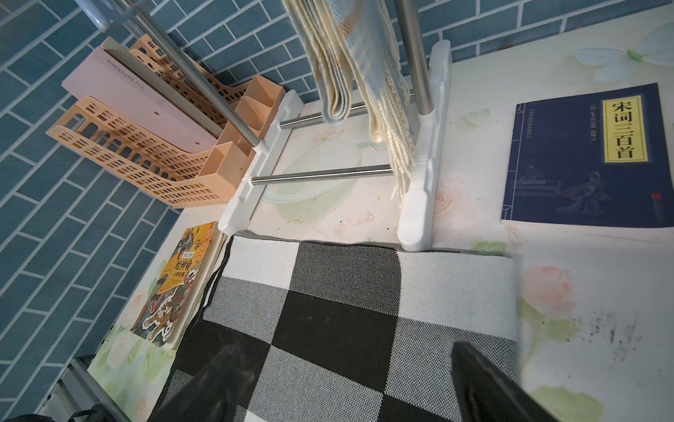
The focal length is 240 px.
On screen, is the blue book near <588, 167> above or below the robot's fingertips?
Above
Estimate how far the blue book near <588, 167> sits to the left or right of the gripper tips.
Right: 279 mm
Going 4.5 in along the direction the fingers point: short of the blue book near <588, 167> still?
Yes
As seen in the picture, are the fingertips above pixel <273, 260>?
No
